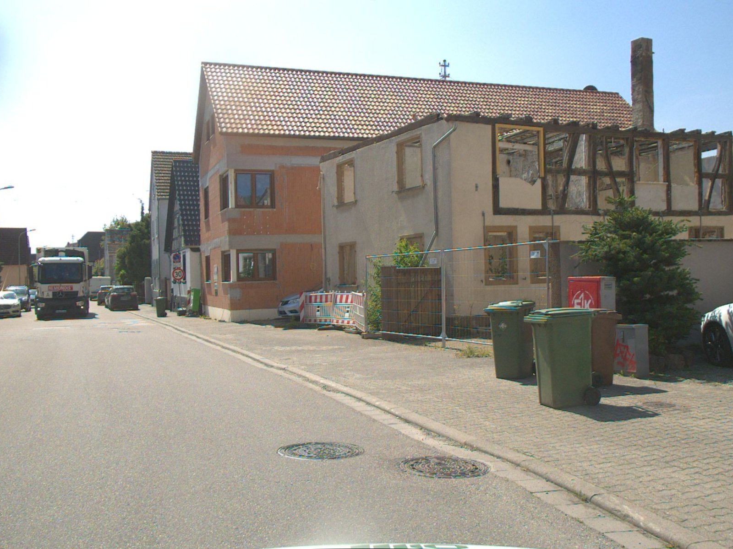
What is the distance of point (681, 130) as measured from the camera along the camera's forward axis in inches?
872

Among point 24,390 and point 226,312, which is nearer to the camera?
point 24,390

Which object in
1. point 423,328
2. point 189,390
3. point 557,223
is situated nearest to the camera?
point 189,390

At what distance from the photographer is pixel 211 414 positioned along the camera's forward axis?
27.7 ft

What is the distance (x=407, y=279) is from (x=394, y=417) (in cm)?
996

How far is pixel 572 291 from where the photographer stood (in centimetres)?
1165

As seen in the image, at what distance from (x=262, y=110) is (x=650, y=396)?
24.3 meters

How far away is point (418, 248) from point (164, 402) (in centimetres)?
1127

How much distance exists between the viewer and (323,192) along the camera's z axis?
83.7ft

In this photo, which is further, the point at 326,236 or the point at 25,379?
the point at 326,236

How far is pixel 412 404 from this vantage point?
9.01 metres

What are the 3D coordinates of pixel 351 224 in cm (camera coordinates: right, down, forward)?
(-47, -154, 2371)

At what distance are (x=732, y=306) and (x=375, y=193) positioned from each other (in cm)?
1250

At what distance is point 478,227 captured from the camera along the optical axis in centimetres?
1882

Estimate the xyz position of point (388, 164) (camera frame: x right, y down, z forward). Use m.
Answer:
(0.63, -3.06, 21.48)

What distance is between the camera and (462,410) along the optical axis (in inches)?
334

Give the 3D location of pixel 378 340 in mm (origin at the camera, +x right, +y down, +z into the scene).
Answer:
(280, 1533, 18065)

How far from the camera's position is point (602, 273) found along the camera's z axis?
12537 millimetres

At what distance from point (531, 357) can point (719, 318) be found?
3.09 m

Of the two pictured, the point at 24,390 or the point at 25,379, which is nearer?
the point at 24,390

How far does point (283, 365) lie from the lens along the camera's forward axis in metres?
14.0

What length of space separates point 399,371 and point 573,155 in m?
10.7

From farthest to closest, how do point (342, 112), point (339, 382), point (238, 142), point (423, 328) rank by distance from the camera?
1. point (342, 112)
2. point (238, 142)
3. point (423, 328)
4. point (339, 382)
